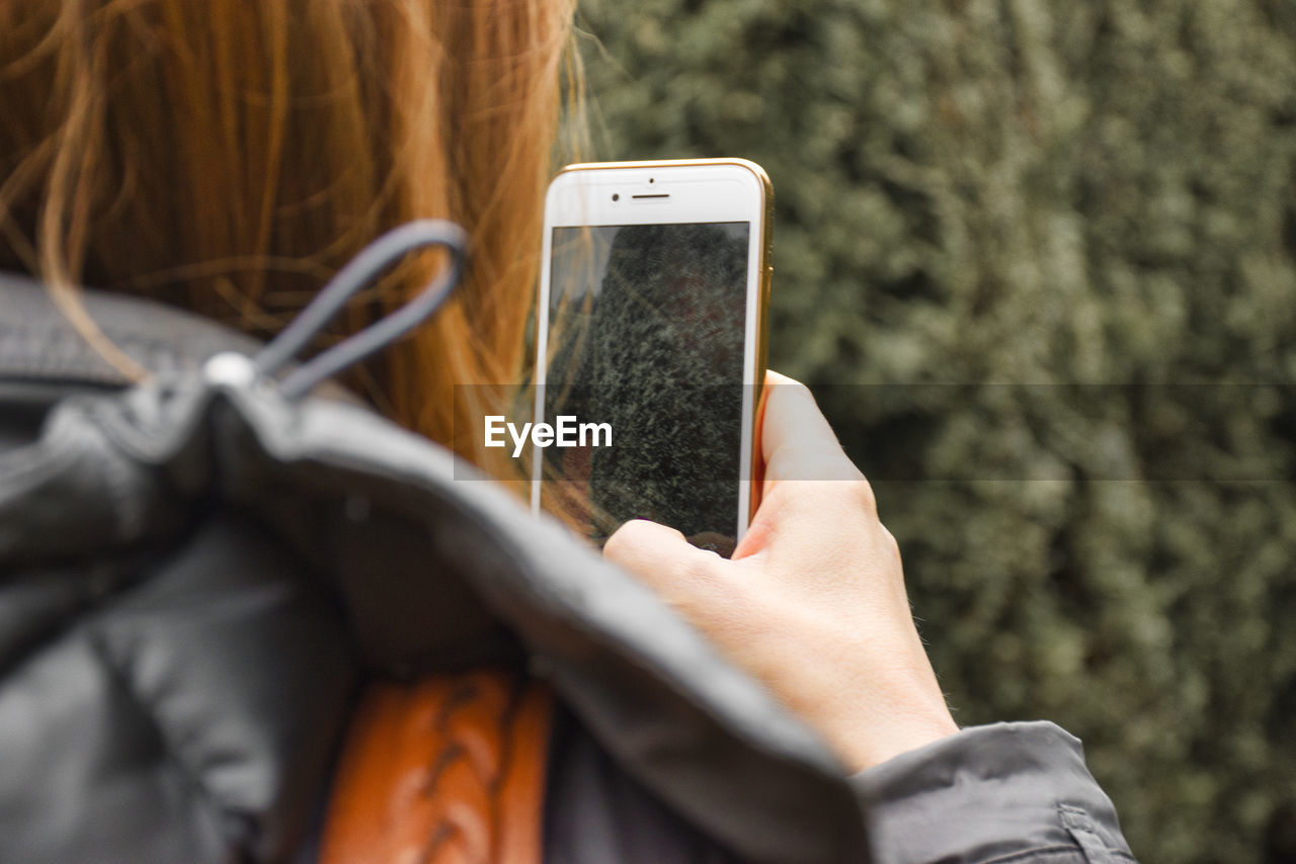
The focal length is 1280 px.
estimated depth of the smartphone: 16 inches
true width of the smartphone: 3 inches
